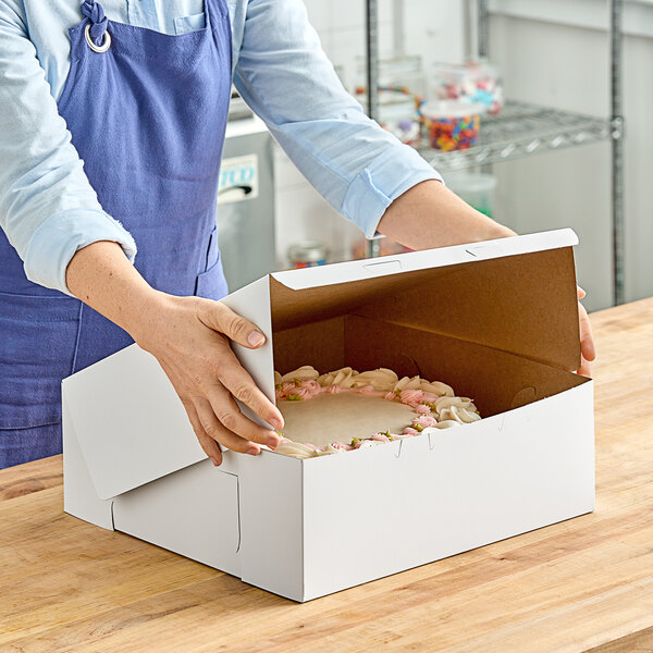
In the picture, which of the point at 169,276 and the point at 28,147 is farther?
the point at 169,276

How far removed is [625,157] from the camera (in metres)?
6.50

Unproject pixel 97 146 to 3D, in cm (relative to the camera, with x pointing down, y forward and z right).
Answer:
(-22, 263, -28)

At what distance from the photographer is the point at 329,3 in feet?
20.0

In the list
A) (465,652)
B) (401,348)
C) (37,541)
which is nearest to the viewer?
(465,652)

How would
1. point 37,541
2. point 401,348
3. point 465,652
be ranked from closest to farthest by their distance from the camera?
point 465,652, point 37,541, point 401,348

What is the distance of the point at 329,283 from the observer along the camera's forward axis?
68.6 inches

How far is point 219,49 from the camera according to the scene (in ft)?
8.98

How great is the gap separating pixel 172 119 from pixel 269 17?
181 millimetres

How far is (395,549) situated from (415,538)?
0.03 m

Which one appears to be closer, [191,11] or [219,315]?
[219,315]

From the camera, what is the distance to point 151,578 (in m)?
1.92

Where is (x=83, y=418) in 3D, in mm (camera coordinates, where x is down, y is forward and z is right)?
(92, 2111, -243)

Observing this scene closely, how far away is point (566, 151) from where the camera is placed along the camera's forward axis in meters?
6.79

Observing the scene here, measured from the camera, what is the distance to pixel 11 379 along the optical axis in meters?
2.78

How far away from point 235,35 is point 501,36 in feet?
13.5

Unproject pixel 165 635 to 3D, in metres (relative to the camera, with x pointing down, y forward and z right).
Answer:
(0.25, 1.72, -0.13)

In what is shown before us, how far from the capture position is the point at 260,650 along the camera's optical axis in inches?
65.5

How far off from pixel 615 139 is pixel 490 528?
440 cm

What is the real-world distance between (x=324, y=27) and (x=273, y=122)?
337cm

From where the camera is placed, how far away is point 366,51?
231 inches

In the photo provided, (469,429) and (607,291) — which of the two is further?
(607,291)

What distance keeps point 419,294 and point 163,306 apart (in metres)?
0.65
